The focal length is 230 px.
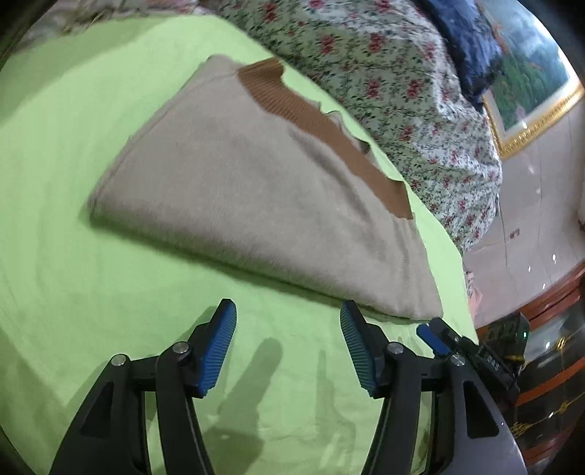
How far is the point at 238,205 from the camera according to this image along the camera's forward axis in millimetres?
155

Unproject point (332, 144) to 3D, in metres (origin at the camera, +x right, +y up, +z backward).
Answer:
(0.064, 0.150, -0.302)

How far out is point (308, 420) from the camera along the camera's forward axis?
12.8 centimetres

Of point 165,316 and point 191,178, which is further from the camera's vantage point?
point 191,178

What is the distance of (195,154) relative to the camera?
145 millimetres

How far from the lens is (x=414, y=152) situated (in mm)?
515

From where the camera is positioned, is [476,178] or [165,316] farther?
[476,178]

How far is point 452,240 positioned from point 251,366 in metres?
0.941

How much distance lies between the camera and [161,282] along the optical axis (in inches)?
4.49

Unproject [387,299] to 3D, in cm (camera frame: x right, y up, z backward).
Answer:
(11.6, -6.3, -24.5)

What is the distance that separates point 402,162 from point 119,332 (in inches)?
26.84

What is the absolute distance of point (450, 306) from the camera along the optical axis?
474mm

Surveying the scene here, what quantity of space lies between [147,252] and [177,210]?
32 millimetres

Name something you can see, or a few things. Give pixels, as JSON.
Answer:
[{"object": "green sheet", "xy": [73, 274]}, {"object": "folded beige sweater", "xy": [263, 183]}]

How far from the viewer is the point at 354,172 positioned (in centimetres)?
31.7

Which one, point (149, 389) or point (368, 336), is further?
point (368, 336)

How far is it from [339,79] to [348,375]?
0.539 metres

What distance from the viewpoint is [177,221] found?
12.5 cm
